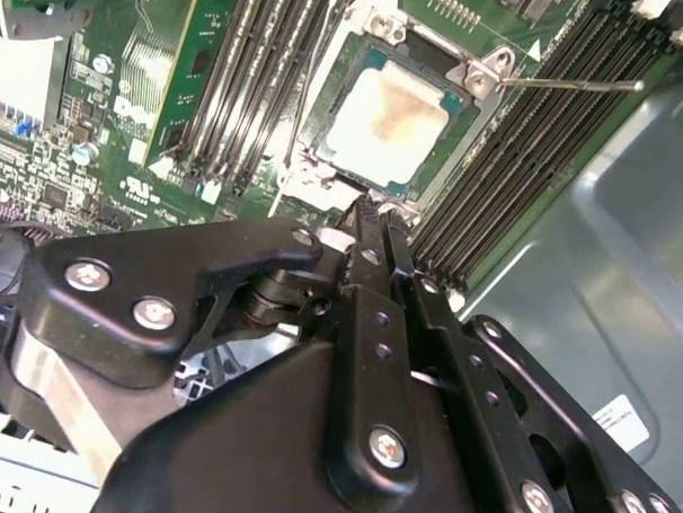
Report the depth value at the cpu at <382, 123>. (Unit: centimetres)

19.2 cm

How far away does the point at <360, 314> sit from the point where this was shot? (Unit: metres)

0.089 m

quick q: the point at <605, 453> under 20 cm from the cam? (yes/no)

Yes

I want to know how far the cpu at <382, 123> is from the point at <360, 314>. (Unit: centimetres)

12.5 cm

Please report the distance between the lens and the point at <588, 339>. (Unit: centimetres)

16.7 cm

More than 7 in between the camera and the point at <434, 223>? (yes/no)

Yes

